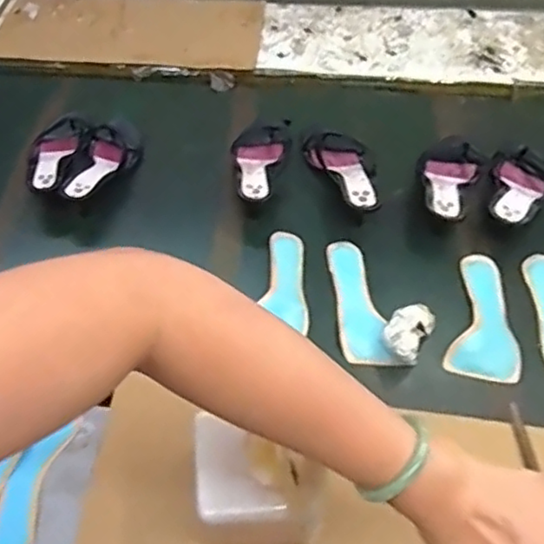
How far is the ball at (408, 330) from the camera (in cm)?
73.8
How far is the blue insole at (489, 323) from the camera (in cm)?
76.9
